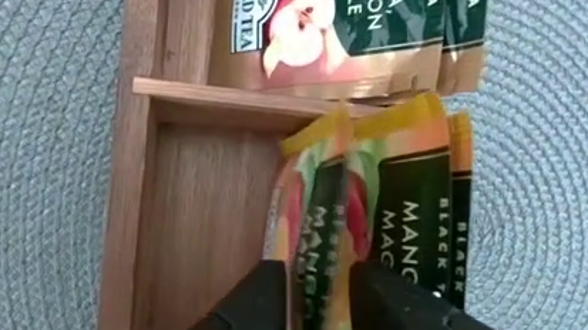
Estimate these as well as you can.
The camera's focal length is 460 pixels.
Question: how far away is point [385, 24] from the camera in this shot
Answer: 12.1 centimeters

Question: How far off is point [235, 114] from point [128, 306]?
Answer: 5.8 centimeters

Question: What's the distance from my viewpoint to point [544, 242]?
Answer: 19.4 centimeters

